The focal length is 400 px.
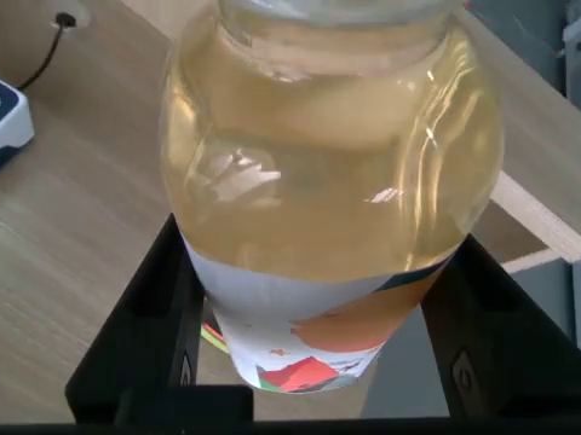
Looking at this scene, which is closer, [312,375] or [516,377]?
[516,377]

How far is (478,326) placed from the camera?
0.251ft

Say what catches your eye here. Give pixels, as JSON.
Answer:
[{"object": "bottle", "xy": [326, 169]}]

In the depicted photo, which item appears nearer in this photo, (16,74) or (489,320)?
(489,320)

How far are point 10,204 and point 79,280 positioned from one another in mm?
100

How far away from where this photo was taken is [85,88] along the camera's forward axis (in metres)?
0.441

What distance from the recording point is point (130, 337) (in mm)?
73

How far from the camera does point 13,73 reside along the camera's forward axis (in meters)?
0.407

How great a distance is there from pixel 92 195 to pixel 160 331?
1.244 ft

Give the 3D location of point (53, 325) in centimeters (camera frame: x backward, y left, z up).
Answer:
(-34.5, 21.7, -9.9)

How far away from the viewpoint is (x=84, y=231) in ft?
1.268

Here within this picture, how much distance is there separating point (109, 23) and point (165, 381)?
545 millimetres

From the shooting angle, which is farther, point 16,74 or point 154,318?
point 16,74

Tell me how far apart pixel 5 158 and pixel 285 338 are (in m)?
0.394

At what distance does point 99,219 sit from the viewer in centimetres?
39.8

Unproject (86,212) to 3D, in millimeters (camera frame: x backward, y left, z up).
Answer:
(-394, 212, 6)

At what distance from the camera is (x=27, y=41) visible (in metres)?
0.427

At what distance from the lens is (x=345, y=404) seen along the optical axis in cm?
45.7
